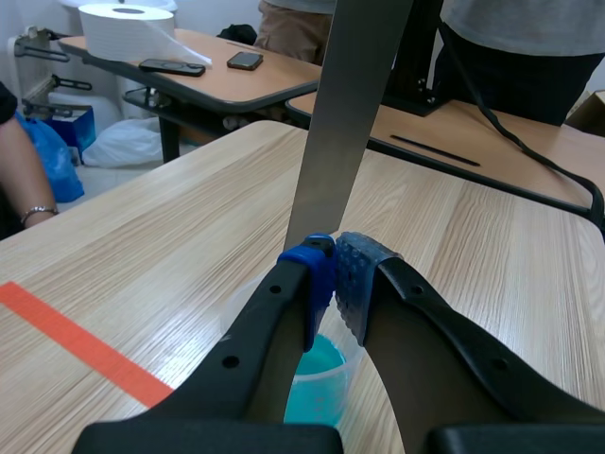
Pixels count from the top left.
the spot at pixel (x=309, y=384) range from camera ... 19.7 centimeters
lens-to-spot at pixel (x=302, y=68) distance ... 109.9 centimeters
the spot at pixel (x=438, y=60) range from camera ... 98.5 centimeters
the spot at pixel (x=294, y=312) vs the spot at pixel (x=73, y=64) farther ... The spot at pixel (x=73, y=64)
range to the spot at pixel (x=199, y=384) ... 6.2 centimeters
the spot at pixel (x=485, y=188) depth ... 59.9 centimeters
